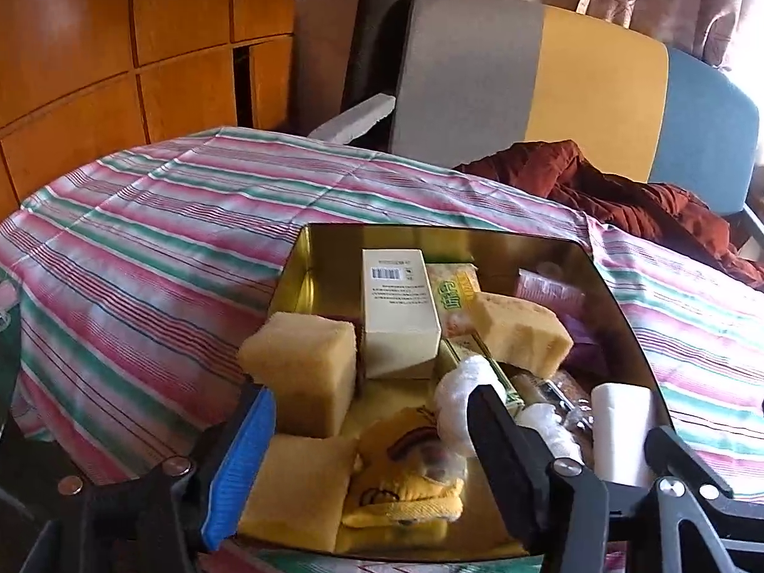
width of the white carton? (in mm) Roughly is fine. about 51 mm
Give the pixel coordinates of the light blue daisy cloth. The camera can't see the light blue daisy cloth from here.
